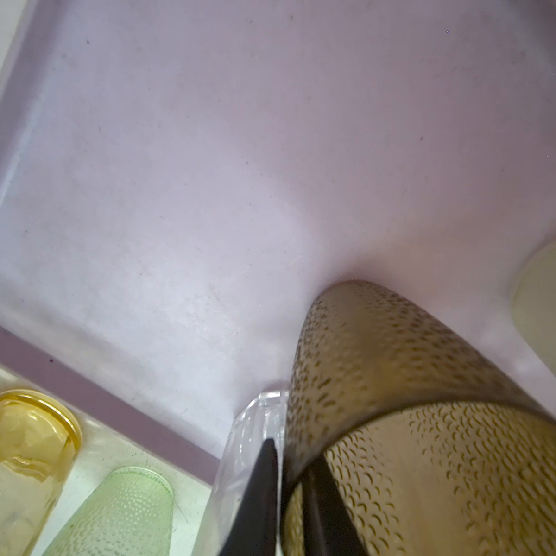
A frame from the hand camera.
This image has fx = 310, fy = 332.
In the picture from the camera on the wrist, what's the up/down difference between the pale green dimpled tumbler at (122,522) and the gripper's direction line?
Answer: Down by 0.104 m.
How much does the wrist need to advance for the fingertips to be even with the tray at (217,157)?
Answer: Approximately 0.084 m.
Does the ray from the fingers go within 0.04 m of the tray?
Answer: No.
Approach-axis distance from fingertips to the pale green dimpled tumbler at (122,522), please.
Answer: Approximately 0.036 m.
Could you work out how far sideways the hand needs to shift to line up with the pale green dimpled tumbler at (122,522)?
Answer: Left by 0.094 m.
